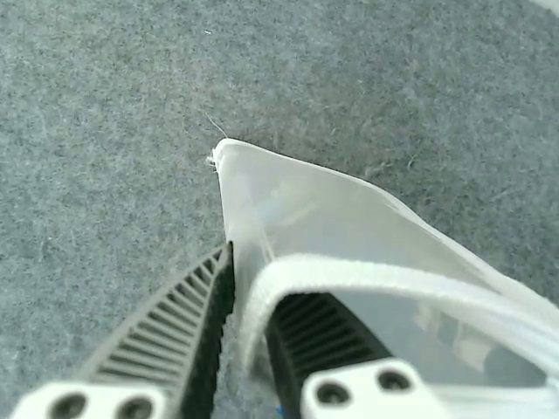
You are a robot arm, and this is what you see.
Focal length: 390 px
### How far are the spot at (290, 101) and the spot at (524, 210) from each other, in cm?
21.6 cm

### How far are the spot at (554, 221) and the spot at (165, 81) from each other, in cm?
33.5 cm

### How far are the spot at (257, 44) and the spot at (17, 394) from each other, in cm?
29.4 cm

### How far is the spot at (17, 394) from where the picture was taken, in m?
0.260 m

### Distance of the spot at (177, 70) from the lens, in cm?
28.4 cm

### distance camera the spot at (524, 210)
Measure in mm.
332 mm

